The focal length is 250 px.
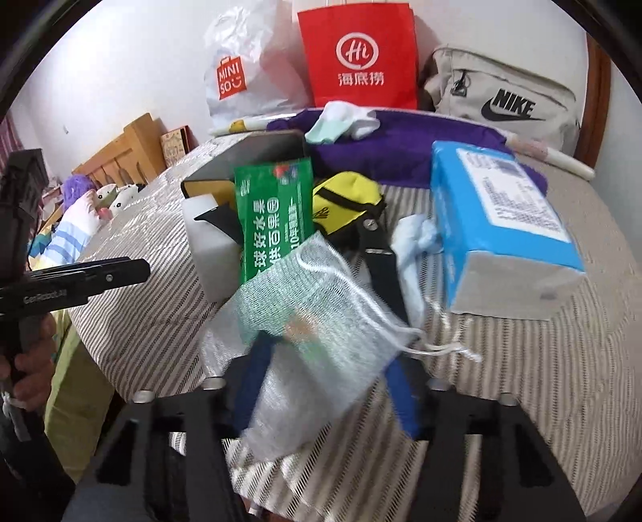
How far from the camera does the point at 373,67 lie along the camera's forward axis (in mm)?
356

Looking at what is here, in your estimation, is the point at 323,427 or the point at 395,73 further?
the point at 395,73

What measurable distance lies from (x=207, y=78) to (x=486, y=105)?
24.66 inches

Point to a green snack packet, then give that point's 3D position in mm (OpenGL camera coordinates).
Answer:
[275, 217], at (-31, 35, -148)

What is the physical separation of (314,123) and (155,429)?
0.460m

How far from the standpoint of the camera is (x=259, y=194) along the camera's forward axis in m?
0.149

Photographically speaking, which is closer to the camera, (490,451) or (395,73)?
(490,451)

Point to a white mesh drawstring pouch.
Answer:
(321, 321)

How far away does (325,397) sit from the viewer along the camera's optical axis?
109 millimetres

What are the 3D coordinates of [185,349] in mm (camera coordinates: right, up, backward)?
(-100, -54, -150)

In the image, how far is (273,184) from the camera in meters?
0.151

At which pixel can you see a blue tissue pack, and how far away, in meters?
(501,217), 0.112 meters

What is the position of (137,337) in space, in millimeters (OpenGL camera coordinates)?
(-159, -54, -159)

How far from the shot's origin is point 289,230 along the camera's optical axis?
146 mm

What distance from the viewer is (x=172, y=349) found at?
5.93 inches

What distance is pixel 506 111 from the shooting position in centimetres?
28.9

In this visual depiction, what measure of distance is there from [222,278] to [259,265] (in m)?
0.037

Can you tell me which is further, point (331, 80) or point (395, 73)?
point (331, 80)

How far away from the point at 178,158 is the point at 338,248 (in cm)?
92.1

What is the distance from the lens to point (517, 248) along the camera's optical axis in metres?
0.097

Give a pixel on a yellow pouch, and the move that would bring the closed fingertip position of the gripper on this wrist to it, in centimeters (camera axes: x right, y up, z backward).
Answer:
[349,200], offset (1.8, 9.7, -6.9)
